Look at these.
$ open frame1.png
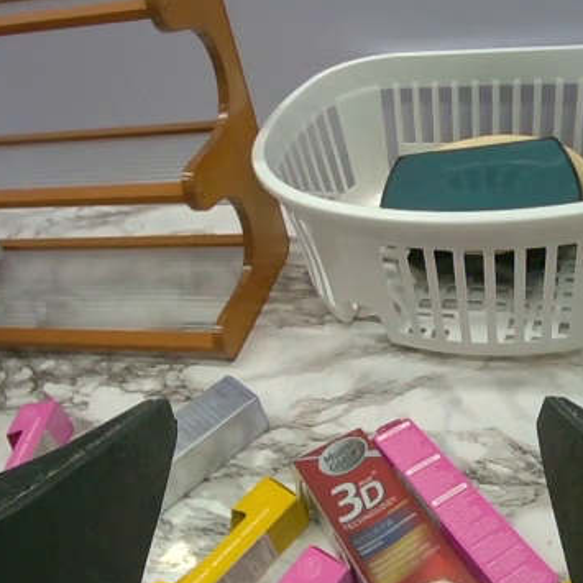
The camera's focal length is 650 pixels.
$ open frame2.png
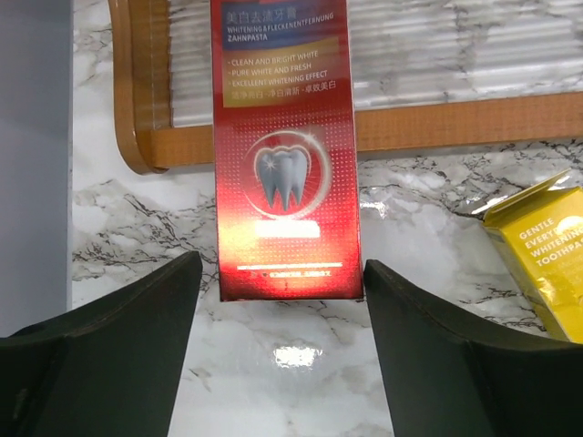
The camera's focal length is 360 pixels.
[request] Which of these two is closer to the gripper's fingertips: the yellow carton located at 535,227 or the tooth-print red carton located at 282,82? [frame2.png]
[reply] the tooth-print red carton
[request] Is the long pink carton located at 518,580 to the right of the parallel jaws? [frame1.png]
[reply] yes
